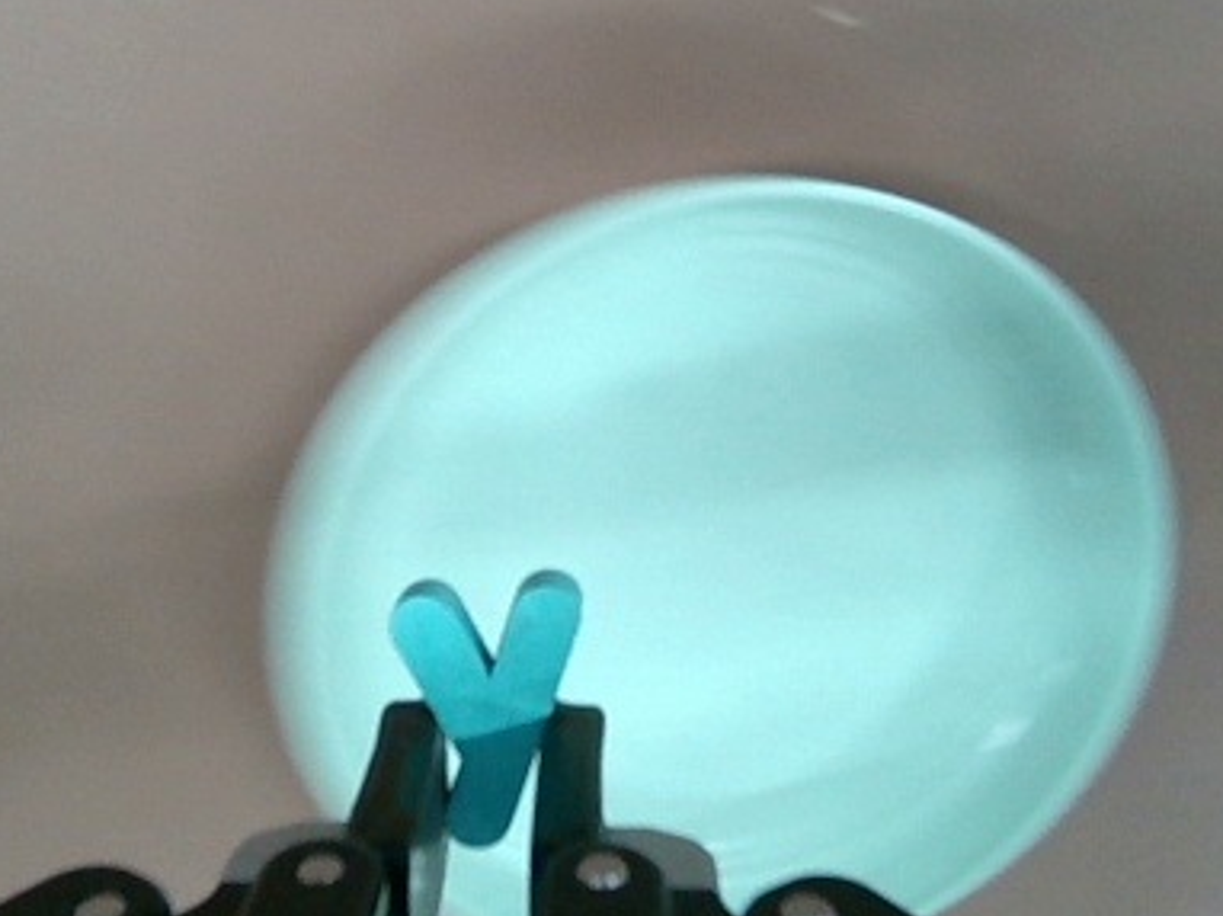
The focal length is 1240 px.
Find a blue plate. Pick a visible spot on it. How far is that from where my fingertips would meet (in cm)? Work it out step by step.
Where the fingertips would meet: at (499, 783), depth ≈ 16.4 cm
Blue plate: at (840, 469), depth ≈ 29.0 cm
Ahead = object depth - fingertip depth = 29.0 - 16.4 = 12.6 cm
Right of the fingertips ≈ 7.1 cm
Down from the fingertips ≈ -2.8 cm
Straight-line distance = √(ahead² + right² + down²) = √(12.6² + 7.1² + (-2.8)²) = 14.7 cm
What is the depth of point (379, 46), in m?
0.26
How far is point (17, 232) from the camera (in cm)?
26.1
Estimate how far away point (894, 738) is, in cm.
31.4
